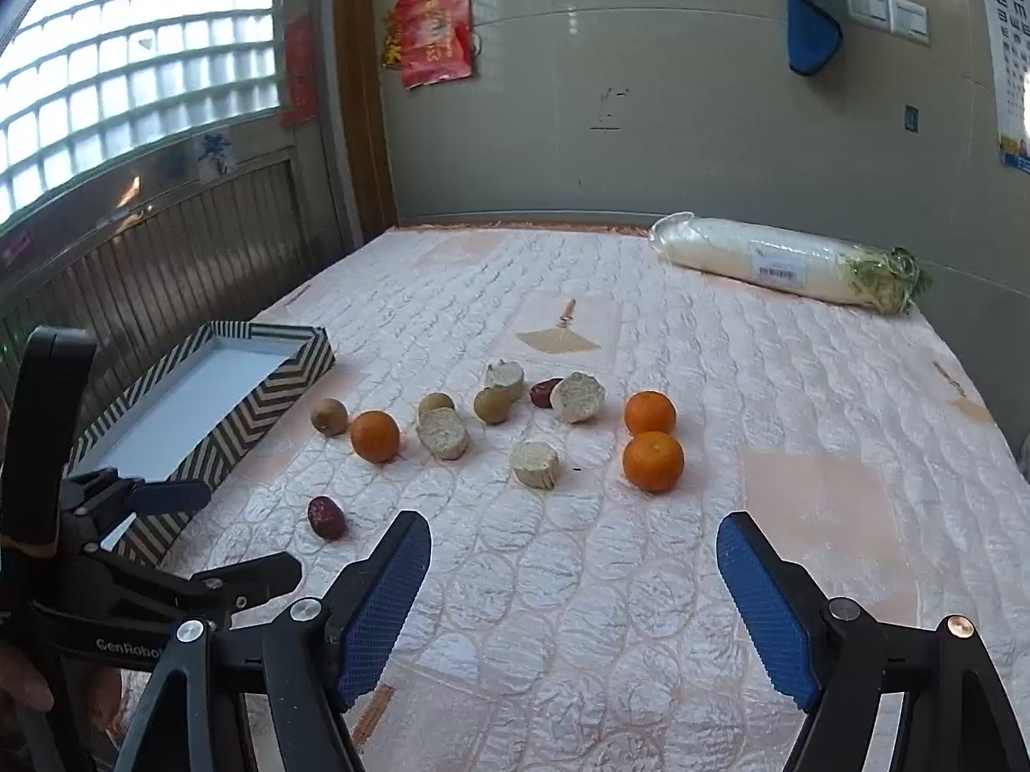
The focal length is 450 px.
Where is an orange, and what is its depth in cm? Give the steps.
Pixel: (653, 457)
Edge pixels: (653, 431), (653, 492)
Apparent size = 492 - 431 = 61 px
Actual size ~ 3.3 cm
Distance from the camera = focal length * actual size / apparent size = 450 * 3.3 / 61 = 24.3 cm
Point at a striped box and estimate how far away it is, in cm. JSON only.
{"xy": [220, 451], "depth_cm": 24.8}
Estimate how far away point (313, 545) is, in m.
0.214
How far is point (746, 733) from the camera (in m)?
0.131
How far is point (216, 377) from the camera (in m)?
0.361
